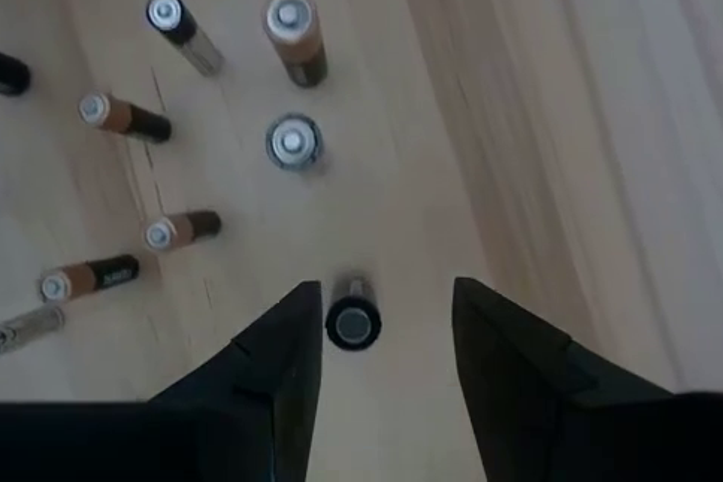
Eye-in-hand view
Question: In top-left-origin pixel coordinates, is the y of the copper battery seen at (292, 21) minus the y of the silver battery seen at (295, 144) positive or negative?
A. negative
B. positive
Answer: A. negative

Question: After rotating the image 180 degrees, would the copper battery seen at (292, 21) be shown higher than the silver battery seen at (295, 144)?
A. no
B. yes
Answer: A. no

